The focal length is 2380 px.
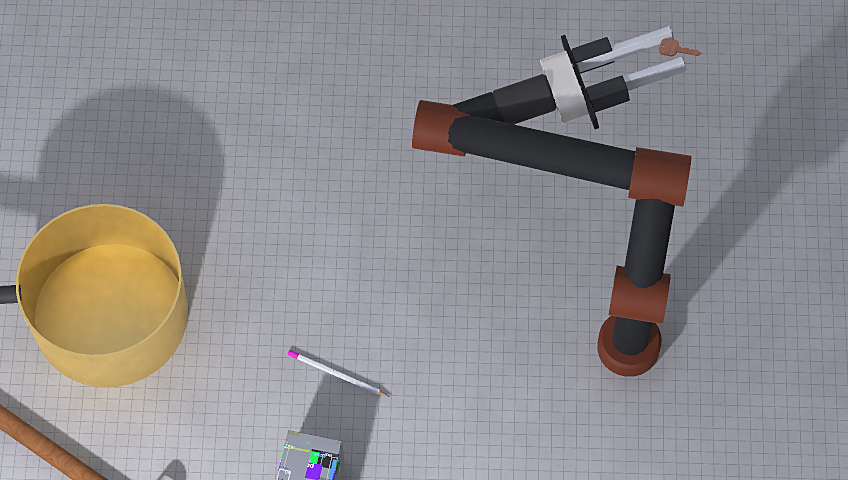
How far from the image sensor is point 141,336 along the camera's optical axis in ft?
9.70

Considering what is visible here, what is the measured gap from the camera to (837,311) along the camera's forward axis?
2969 mm

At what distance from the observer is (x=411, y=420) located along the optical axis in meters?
2.92

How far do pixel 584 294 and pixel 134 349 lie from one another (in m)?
0.57

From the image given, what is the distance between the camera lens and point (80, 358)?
2837mm

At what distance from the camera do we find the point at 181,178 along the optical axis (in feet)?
9.99

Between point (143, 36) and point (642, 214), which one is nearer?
point (642, 214)

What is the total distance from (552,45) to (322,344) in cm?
51.2

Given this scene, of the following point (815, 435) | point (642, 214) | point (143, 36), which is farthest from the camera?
point (143, 36)

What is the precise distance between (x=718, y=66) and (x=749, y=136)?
4.23 inches

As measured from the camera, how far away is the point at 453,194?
9.958ft

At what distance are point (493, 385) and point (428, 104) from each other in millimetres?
361

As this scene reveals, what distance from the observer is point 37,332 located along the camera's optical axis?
284.0 cm

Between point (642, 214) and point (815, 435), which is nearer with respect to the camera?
point (642, 214)

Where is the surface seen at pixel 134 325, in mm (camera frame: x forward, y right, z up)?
(2962, -361, -107)

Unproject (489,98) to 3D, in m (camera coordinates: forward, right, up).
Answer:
(2.849, 0.079, 0.170)

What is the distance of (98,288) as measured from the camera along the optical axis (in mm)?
2982
